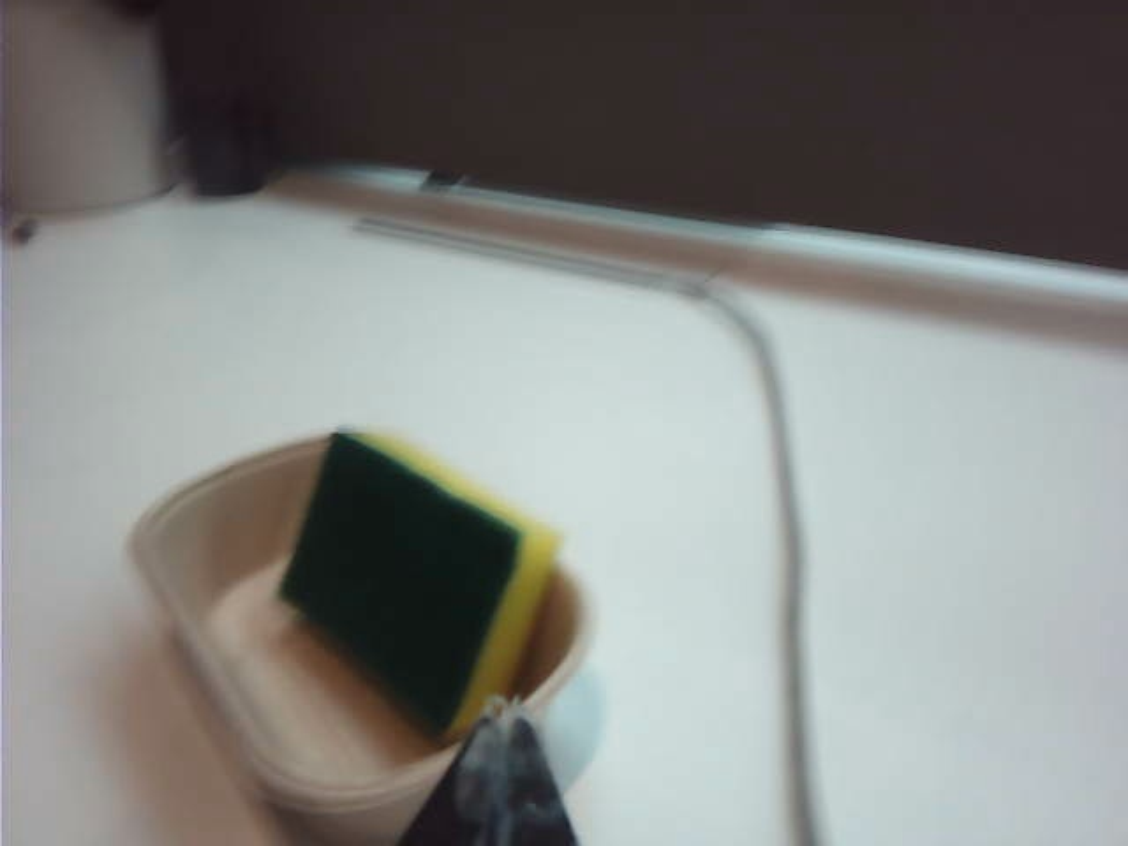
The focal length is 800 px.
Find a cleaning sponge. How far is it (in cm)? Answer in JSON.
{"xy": [418, 575], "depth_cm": 28.2}
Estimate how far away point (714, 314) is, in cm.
60.6
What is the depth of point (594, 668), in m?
0.308
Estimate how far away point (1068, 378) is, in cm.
50.6
